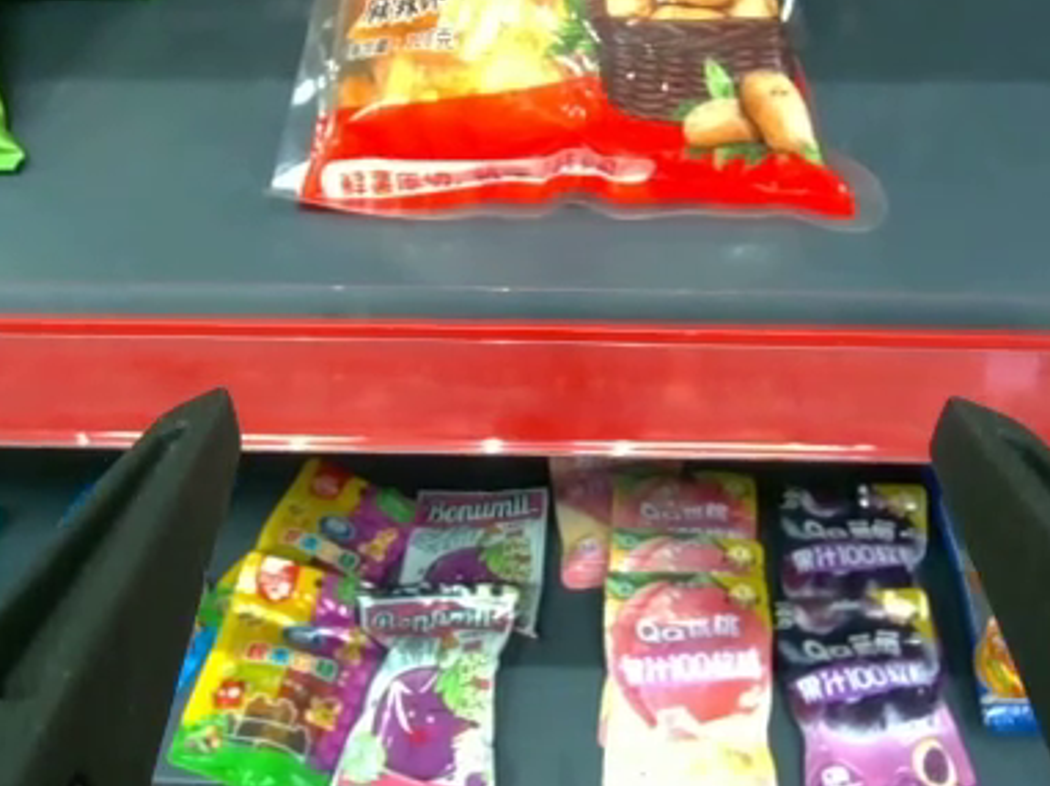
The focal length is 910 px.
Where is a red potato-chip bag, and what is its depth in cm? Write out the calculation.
Position in the image: (534, 81)
Edge pixels: (300, 81), (805, 90)
Size in pixels = √((805 - 300)² + (90 - 81)²) = 505 px
Physical size ≈ 16.4 cm
Depth = focal length · physical size / size in pixels = 910 · 16.4 / 505 = 29.6 cm
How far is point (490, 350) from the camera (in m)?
0.264
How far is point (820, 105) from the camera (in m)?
0.341
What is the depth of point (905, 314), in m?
0.264
